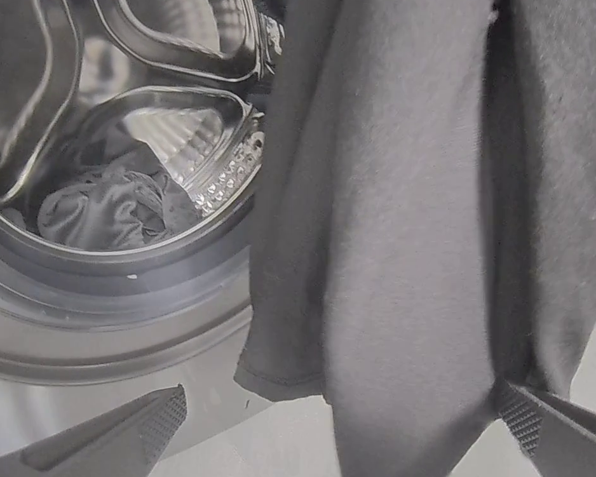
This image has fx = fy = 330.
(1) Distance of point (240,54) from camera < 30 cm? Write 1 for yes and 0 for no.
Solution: 0
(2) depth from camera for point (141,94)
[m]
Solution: That's 0.432 m.
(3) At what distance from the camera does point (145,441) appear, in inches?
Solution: Point (145,441) sits about 3.2 in away.
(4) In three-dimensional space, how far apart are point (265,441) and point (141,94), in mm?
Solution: Estimated: 568 mm.
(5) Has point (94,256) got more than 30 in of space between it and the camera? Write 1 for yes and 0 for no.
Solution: 0
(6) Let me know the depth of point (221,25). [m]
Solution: Its depth is about 0.477 m.
